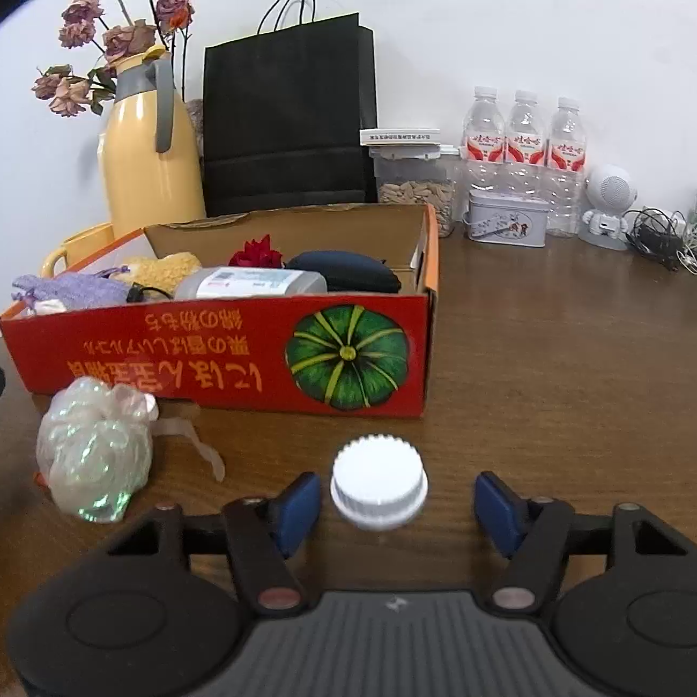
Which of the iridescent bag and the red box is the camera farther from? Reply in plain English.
From the camera's viewpoint, the farther of the iridescent bag and the red box is the red box.
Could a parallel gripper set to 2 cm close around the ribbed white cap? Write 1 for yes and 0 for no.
0
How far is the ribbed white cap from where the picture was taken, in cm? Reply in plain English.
The camera is separated from the ribbed white cap by 15.3 cm.
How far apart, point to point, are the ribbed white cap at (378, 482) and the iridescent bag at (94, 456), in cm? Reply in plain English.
Straight-line distance, the ribbed white cap to the iridescent bag: 12.1 cm.
